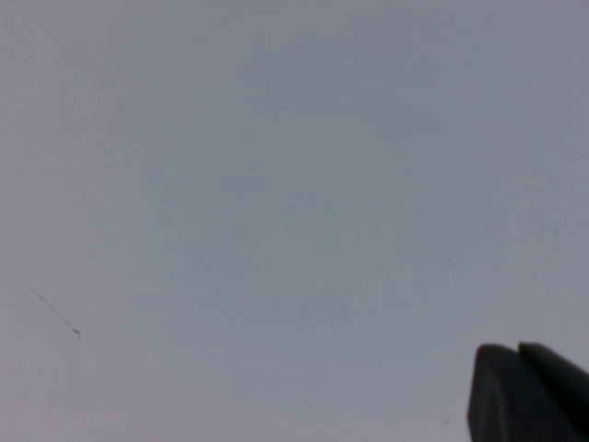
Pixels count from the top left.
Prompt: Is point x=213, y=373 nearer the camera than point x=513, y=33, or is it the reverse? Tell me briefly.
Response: Point x=513, y=33 is closest.

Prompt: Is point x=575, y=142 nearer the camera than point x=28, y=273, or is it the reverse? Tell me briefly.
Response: Point x=575, y=142 is closest.

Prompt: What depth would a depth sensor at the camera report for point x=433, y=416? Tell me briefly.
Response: 559 mm.

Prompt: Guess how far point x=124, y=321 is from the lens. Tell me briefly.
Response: It's 573 mm away.

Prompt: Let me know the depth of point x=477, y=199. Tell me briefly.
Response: Close to 505 mm.

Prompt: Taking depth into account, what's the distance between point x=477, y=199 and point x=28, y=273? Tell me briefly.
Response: It's about 440 mm.

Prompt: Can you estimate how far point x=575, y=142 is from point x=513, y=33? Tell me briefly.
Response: It's about 107 mm.

